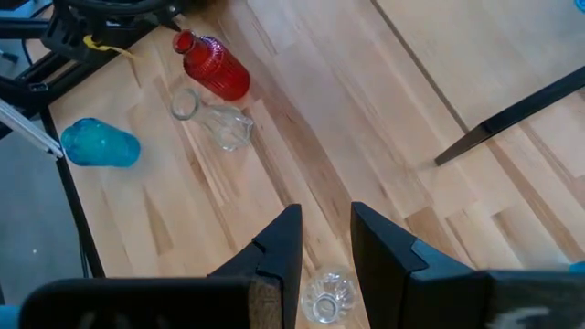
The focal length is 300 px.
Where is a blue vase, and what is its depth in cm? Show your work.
Position in the image: (98, 145)
Edges: (100, 165), (101, 121)
Span in the image = sqrt((101 - 100)^2 + (165 - 121)^2) = 44 px
Real span: about 6.4 cm
Distance from the camera = focal length * real span / span in the image = 300 * 6.4 / 44 = 43.6 cm
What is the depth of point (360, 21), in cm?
42.7
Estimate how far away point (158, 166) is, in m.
0.476
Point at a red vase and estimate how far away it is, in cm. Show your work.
Position in the image: (212, 65)
Edges: (195, 79), (226, 49)
Span in the image = sqrt((226 - 195)^2 + (79 - 49)^2) = 43 px
Real span: about 5.5 cm
Distance from the camera = focal length * real span / span in the image = 300 * 5.5 / 43 = 38.4 cm
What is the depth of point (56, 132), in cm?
53.7
